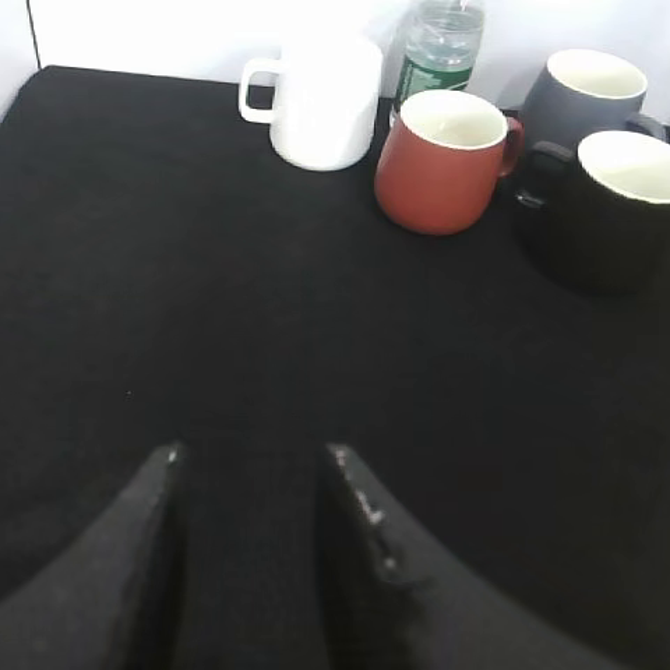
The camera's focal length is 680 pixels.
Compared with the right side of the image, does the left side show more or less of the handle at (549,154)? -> less
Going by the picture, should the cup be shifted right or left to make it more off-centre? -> right
